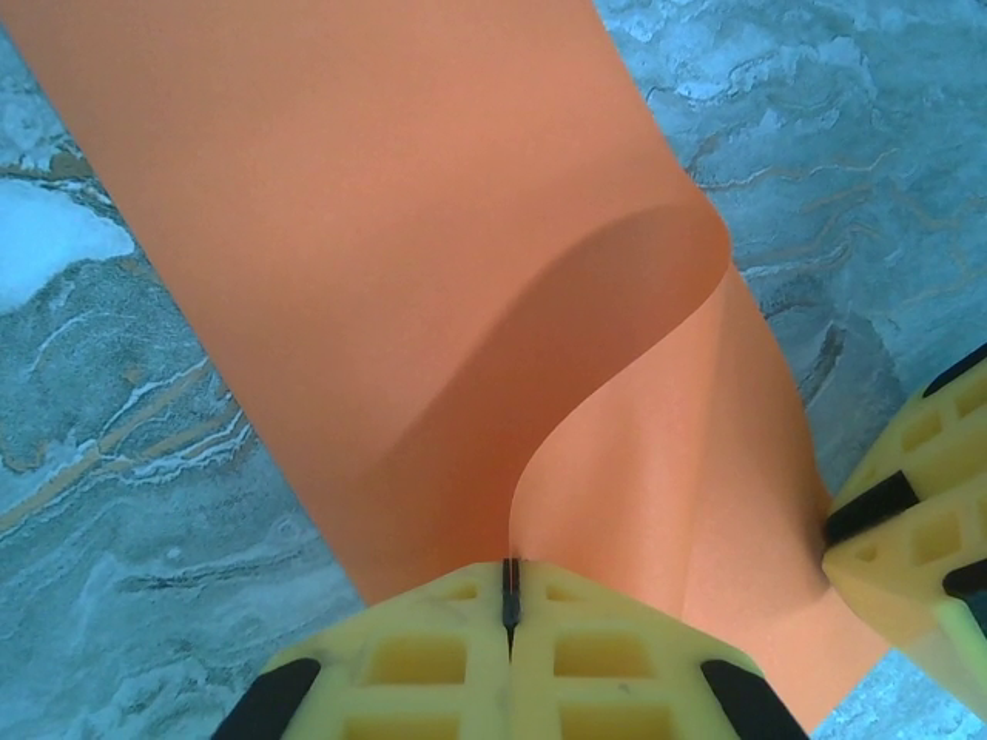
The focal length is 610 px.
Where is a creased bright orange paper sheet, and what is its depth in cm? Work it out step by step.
Pixel: (423, 224)
Edge pixels: (269, 448), (692, 185)
Size in the image = √((692 − 269)² + (448 − 185)²) = 498 px
Actual size ≈ 9.6 cm
Distance from the camera = focal length × actual size ÷ size in the image = 610 × 9.6 ÷ 498 = 11.8 cm
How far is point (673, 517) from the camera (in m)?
0.118
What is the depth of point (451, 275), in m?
0.108
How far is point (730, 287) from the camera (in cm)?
12.7
